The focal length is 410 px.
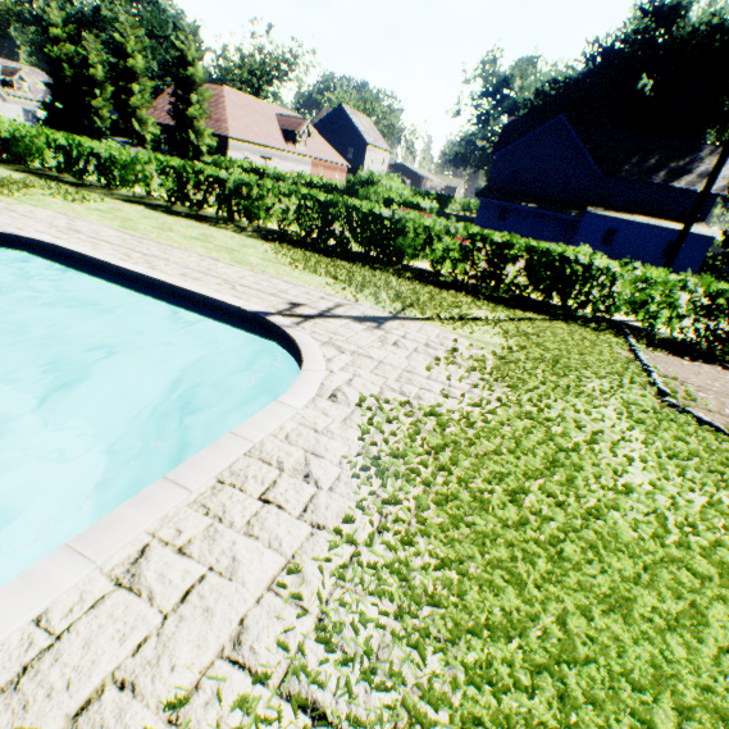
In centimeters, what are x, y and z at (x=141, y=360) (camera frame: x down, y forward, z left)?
(-7, 917, 503)

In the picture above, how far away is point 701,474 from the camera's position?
16.9 feet

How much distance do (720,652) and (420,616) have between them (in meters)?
2.17

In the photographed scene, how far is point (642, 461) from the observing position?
525 cm

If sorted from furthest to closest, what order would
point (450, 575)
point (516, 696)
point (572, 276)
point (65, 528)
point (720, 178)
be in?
1. point (720, 178)
2. point (572, 276)
3. point (65, 528)
4. point (450, 575)
5. point (516, 696)

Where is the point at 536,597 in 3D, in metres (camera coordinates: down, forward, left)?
(1.75, 3.01, -1.28)

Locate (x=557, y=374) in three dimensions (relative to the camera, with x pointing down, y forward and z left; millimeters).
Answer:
(203, 7483, -3499)

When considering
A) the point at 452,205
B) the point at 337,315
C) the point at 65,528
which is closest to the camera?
the point at 65,528

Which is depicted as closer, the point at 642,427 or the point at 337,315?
the point at 642,427

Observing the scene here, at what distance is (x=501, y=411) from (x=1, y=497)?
303 inches

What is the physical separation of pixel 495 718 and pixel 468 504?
177 cm

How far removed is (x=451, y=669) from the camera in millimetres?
2452

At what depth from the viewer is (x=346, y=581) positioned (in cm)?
284

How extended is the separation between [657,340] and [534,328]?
4343mm

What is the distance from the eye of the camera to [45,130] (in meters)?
18.0

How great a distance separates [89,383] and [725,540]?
11752 millimetres

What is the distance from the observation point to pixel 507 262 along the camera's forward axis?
42.1 feet

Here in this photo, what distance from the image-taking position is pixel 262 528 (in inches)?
124

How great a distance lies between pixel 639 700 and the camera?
8.23ft

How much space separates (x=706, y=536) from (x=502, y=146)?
48.3 meters

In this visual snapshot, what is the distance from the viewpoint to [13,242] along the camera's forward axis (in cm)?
920

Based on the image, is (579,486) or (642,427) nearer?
(579,486)

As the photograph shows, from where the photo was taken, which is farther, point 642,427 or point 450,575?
point 642,427
